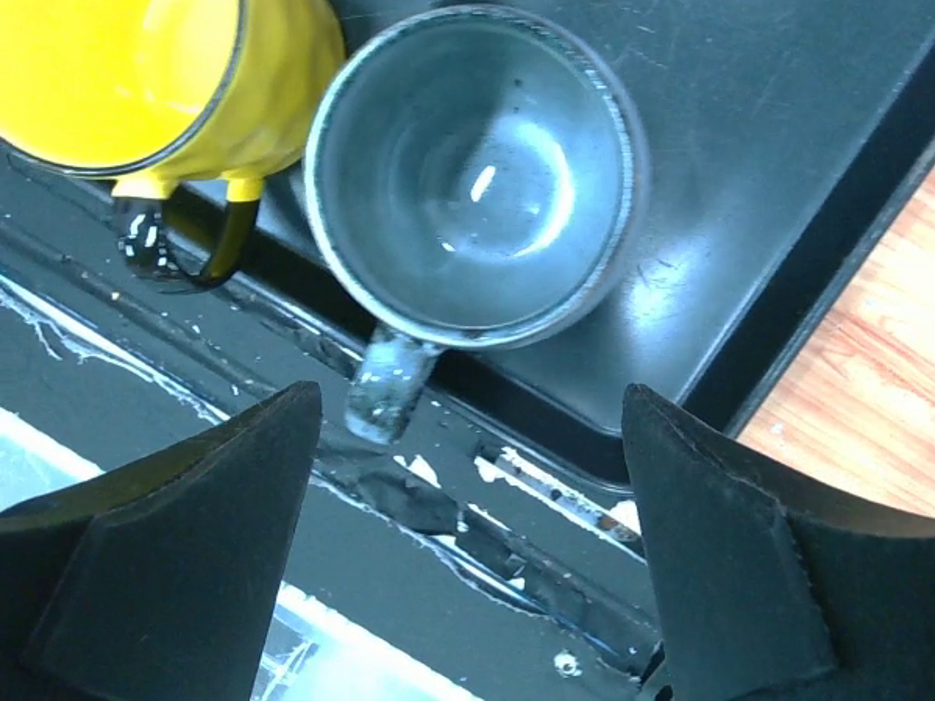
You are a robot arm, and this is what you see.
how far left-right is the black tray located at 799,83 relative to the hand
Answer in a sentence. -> The sideways correction needed to align the end effector with the black tray located at 799,83 is 0.114 m to the right.
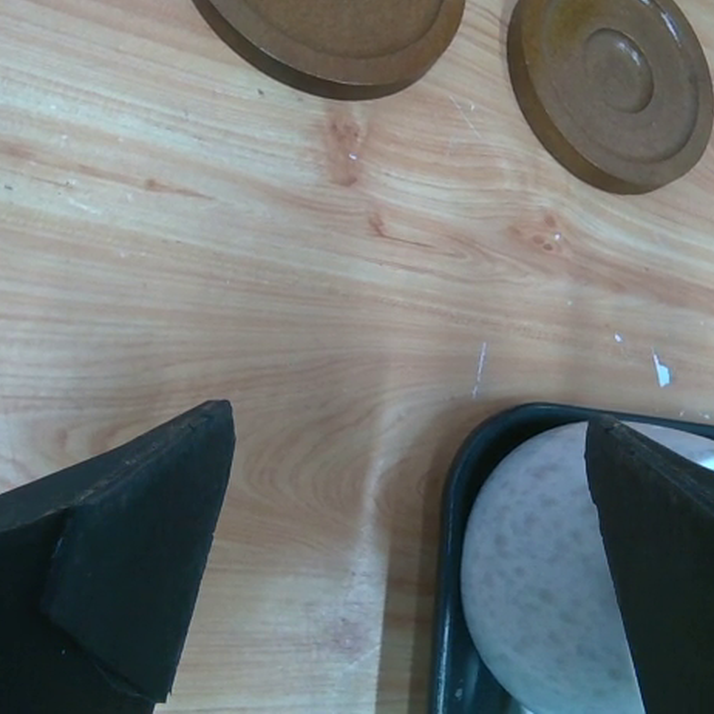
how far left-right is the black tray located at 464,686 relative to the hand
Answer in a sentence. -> The sideways correction needed to align the end effector with the black tray located at 464,686 is 0.020 m to the right.
